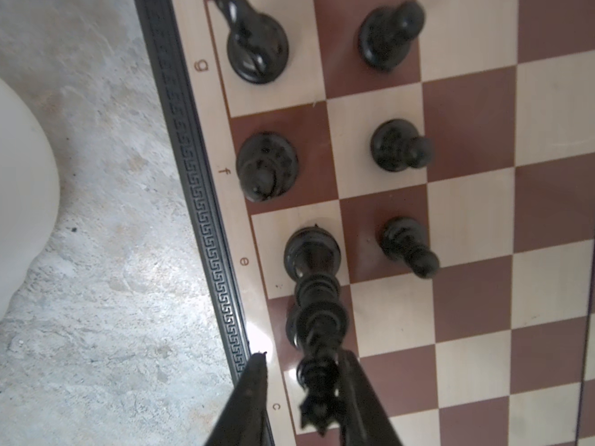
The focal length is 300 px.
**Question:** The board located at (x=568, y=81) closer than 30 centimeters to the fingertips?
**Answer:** Yes

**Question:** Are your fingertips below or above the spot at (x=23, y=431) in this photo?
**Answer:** Above

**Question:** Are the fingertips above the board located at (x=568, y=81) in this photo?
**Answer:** No

